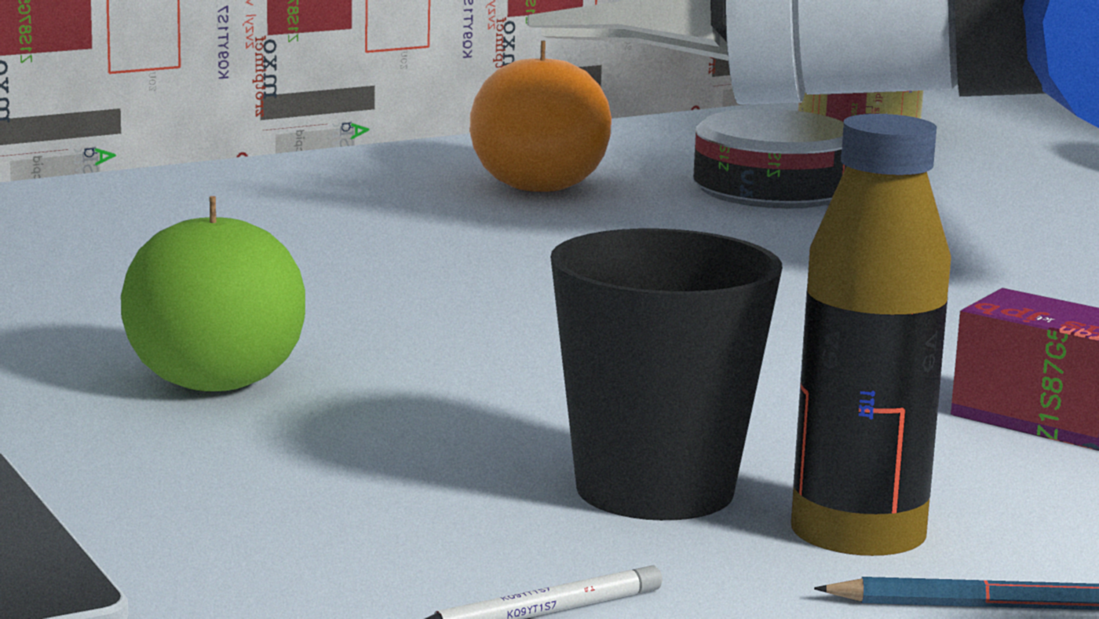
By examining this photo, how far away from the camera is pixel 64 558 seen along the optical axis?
2.401 feet

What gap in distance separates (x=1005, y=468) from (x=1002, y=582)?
0.404ft

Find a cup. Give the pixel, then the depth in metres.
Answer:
(661, 364), 0.773 metres

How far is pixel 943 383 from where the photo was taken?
945 millimetres

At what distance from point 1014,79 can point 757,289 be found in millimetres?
286

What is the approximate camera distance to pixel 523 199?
1.202 metres

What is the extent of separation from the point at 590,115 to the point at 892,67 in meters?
0.215

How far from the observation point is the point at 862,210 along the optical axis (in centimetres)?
74.9

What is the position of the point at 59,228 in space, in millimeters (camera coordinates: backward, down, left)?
(-1122, -39, 236)

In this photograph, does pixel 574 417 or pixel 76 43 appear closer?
pixel 574 417

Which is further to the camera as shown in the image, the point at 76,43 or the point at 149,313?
the point at 76,43

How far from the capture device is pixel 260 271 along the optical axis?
88.1cm

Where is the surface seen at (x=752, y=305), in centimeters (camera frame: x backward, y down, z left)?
(-77.6, -0.1, -6.8)

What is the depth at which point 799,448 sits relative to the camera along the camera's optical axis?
783mm

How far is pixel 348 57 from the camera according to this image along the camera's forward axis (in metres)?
1.558

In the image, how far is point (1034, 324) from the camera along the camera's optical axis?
2.886 ft

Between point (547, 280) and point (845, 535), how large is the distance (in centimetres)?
32.0

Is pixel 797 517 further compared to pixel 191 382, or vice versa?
pixel 191 382
